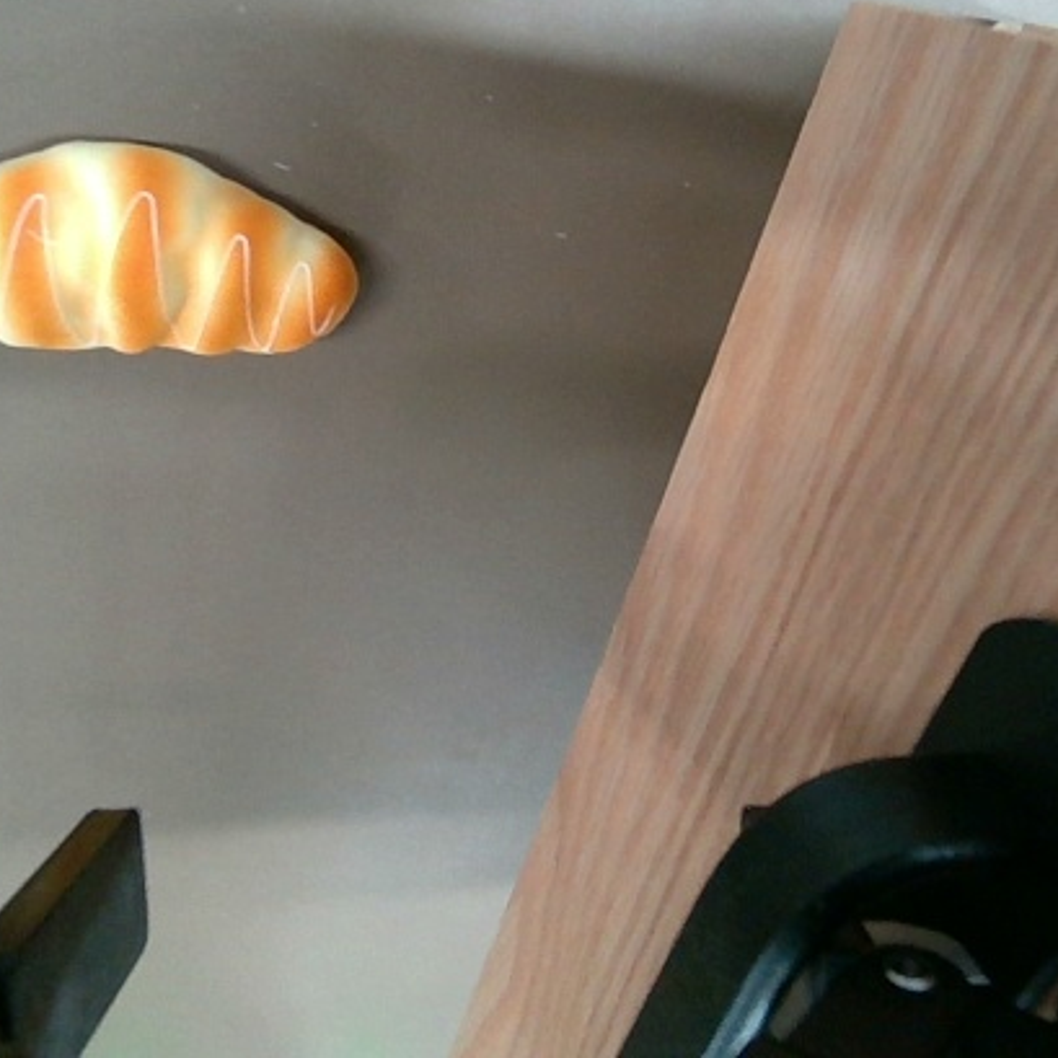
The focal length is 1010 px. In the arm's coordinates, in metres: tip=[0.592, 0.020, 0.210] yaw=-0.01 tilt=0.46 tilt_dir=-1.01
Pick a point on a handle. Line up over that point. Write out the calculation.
Handle: pixel (1043, 723)
Going straight down, the gripper lands at: (310, 324)
Gap right in the image: about 0.066 m
Gap up in the image: about 0.041 m (as if seen from straight overhead; perspective puts the point's pixel below the landing spot)
Image right, in the arm's axes = (cos(yaw), sin(yaw)) = (cos(-0.01), sin(-0.01)) = (1.000, -0.010)
Image up, in the arm's axes = (-sin(yaw), cos(yaw)) = (0.010, 1.000)
Move = gap right * image right + gap up * image up = 0.066 * (1.000, -0.010) + 0.041 * (0.010, 1.000) = (0.066, 0.040) m
Target = tip + move = (0.592, 0.020) + (0.066, 0.040) = (0.658, 0.060) m
Distance to move = sqrt(0.066^2 + 0.040^2) = 0.077 m
Lined up before the move (within 0.02 m)? 0.077 >= 0.02, so no
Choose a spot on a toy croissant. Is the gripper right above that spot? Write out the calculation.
Toy croissant: pixel (112, 247)
Going straight down, the gripper lands at: (310, 324)
Gap right in the image: about -0.051 m
Gap up in the image: about 0.034 m
Image right, in the arm's axes = (cos(yaw), sin(yaw)) = (cos(-0.01), sin(-0.01)) = (1.000, -0.010)
Image up, in the arm's axes = (-sin(yaw), cos(yaw)) = (0.010, 1.000)
Move = gap right * image right + gap up * image up = -0.051 * (1.000, -0.010) + 0.034 * (0.010, 1.000) = (-0.051, 0.035) m
Target = tip + move = (0.592, 0.020) + (-0.051, 0.035) = (0.541, 0.055) m
Distance to move = sqrt((-0.051)^2 + 0.035^2) = 0.062 m
Lined up (within 0.02 m)? 0.062 >= 0.02, so no
